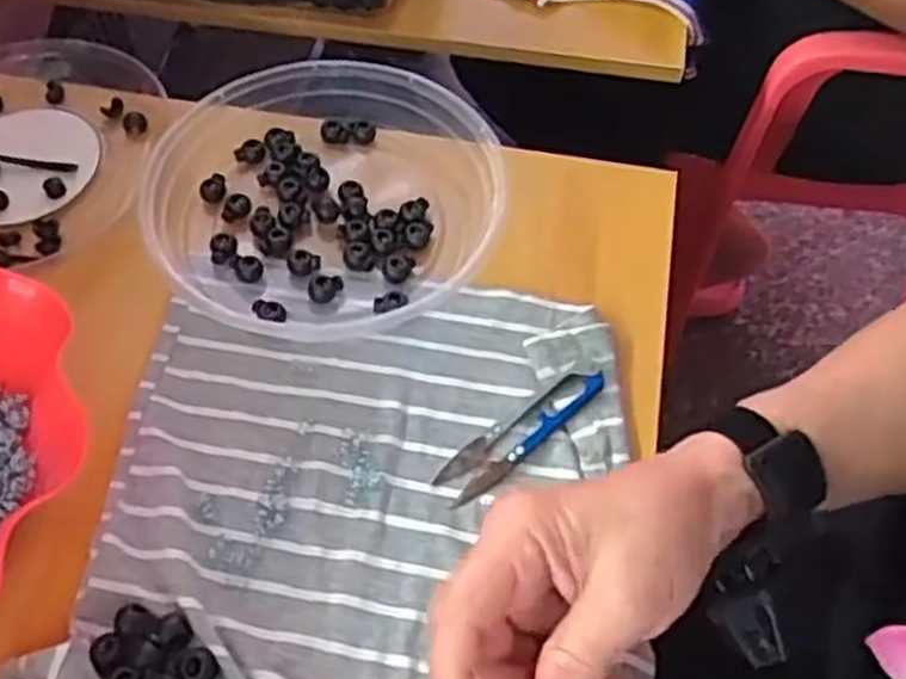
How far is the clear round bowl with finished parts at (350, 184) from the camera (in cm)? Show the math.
Edges: (140, 200), (505, 200)
Physical size: about 21.6 cm
Size in pixels = 505 - 140 = 365 px
Focal length: about 930 px
Depth = focal length * physical size / size in pixels = 930 * 21.6 / 365 = 55.0 cm
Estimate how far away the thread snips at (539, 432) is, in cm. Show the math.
Edges: (452, 503), (604, 380)
Physical size: about 9.8 cm
Size in pixels = sqrt((604 - 452)^2 + (503 - 380)^2) = 196 px
Depth = focal length * physical size / size in pixels = 930 * 9.8 / 196 = 46.5 cm
